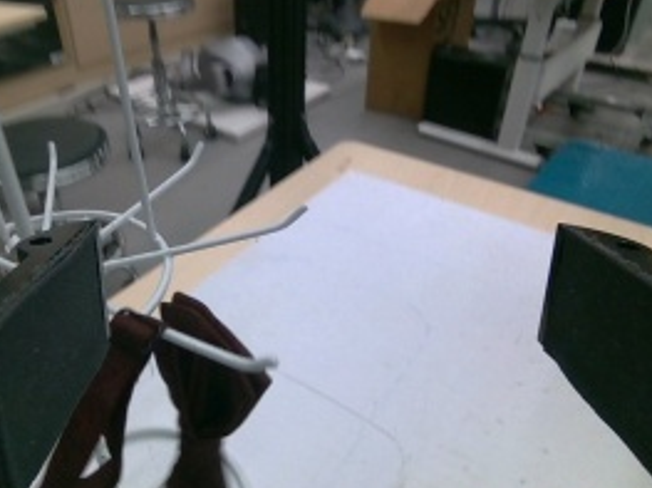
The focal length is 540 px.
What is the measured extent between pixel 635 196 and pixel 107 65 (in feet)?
8.03

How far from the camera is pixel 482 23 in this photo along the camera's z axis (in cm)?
344.4

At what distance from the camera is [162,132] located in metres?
2.25

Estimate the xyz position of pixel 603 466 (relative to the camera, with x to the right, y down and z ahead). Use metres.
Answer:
(0.183, 0.148, 0.383)

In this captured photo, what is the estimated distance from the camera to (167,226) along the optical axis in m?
1.71

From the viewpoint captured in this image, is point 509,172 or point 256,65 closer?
point 509,172

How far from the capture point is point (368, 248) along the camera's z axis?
0.57m

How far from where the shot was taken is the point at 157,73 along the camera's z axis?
2021 millimetres

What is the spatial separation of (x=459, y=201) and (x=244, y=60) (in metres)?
1.85

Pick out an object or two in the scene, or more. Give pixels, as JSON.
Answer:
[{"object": "band", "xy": [197, 392]}]

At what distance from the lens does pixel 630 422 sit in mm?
82

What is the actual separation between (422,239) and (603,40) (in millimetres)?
3073

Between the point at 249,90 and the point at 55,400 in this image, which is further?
the point at 249,90

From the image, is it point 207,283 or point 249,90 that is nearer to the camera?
point 207,283

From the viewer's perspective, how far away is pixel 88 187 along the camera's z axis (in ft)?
6.15

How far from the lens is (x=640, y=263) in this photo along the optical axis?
3.24 inches

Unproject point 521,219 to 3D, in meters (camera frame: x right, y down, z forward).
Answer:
(0.226, -0.030, 0.654)

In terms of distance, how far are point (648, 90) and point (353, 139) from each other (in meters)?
1.63
